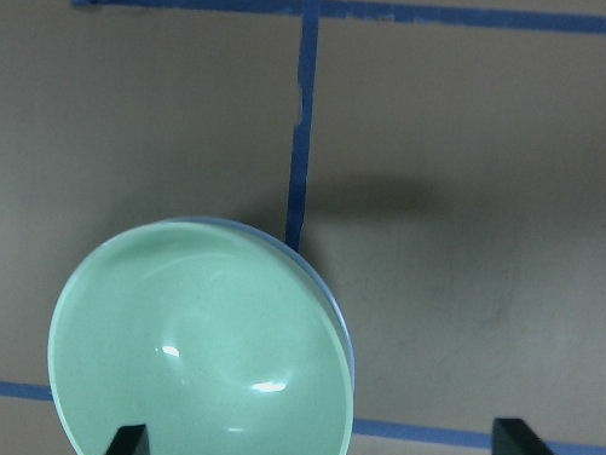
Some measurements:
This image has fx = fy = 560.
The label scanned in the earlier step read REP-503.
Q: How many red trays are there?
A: There are no red trays in view.
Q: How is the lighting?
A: Rather dim
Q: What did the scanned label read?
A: REP-503
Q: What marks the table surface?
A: Straight blue lines
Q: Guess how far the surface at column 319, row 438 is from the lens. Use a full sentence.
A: The distance from the camera to the surface at column 319, row 438 is 285 mm.
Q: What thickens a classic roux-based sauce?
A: Flour cooked in fat
